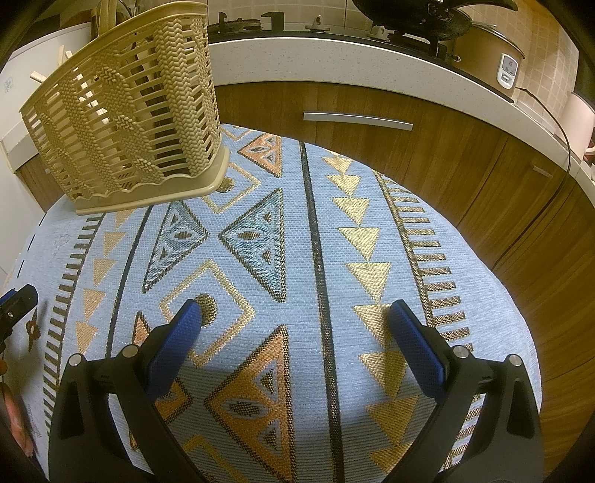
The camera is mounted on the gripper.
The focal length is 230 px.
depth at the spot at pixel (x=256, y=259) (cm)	16.5
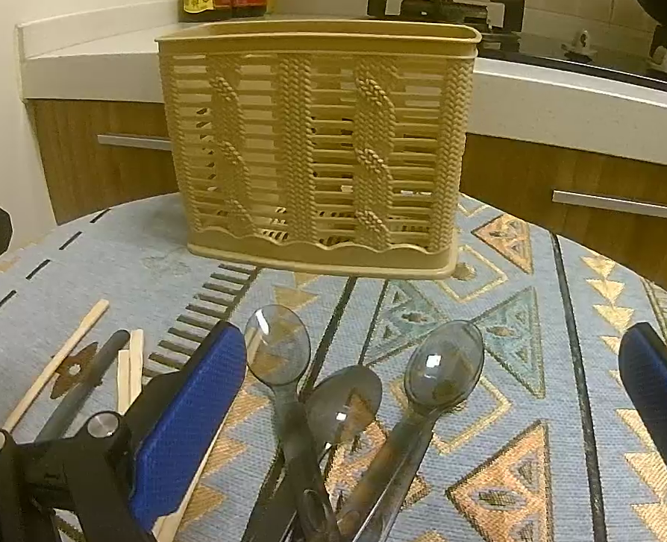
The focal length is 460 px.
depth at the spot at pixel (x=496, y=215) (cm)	33.3
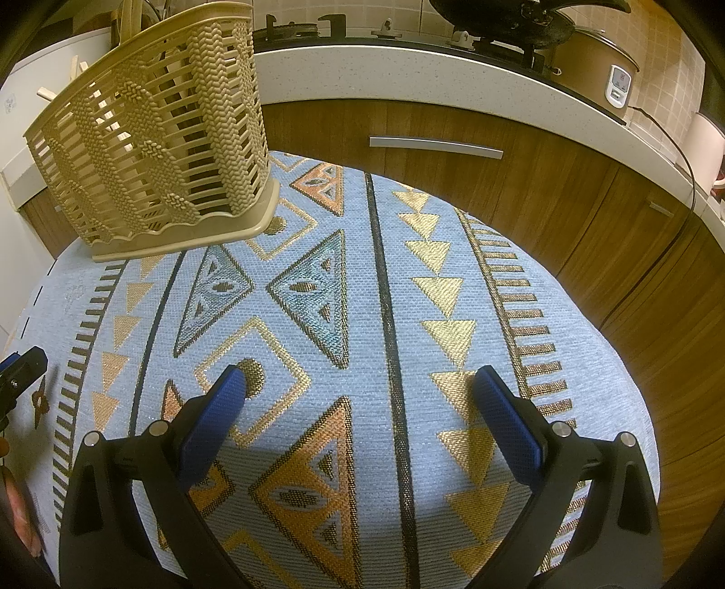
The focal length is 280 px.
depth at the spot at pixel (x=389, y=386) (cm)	14.3
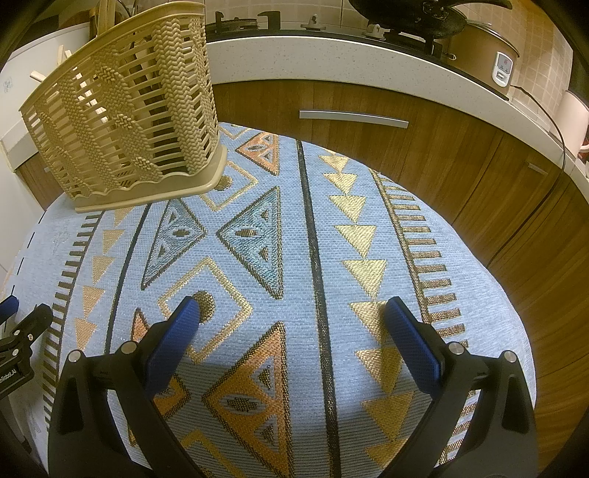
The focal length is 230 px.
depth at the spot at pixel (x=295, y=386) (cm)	11.4
